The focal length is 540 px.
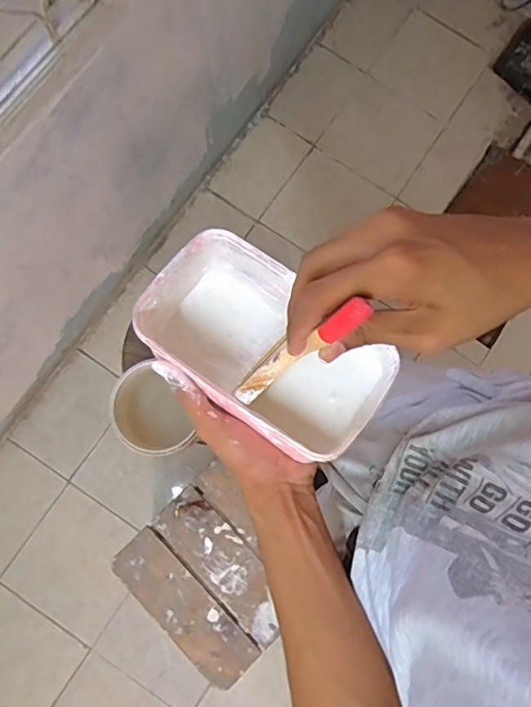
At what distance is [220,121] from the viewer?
148.9 centimetres

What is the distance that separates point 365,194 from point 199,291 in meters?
1.25

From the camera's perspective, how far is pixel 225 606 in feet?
3.07

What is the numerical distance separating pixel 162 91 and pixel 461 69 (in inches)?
42.82

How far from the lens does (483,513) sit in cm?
32.0

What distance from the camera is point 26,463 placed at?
1504 mm

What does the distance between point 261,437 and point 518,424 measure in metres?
0.18

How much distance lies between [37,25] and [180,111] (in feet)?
1.65

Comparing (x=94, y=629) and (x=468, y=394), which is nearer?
(x=468, y=394)

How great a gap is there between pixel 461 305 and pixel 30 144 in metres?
0.87

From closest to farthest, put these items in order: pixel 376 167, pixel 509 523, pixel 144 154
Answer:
pixel 509 523
pixel 144 154
pixel 376 167

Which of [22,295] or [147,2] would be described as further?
[22,295]

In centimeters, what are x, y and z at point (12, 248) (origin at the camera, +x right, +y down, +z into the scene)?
(-49.1, -20.4, 105.1)

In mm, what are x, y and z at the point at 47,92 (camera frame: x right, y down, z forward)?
(-355, -425, 880)

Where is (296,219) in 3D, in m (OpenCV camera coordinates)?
(0.093, -0.398, 1.600)

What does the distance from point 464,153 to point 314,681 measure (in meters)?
1.68

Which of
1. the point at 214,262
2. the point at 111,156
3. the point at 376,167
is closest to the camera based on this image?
the point at 214,262

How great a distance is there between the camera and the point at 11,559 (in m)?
1.45

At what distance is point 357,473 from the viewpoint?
483mm

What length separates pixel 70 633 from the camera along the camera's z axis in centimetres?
140.4

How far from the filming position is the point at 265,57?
1.44 metres

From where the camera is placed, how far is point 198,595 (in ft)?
3.08

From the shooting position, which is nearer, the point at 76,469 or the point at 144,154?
the point at 144,154
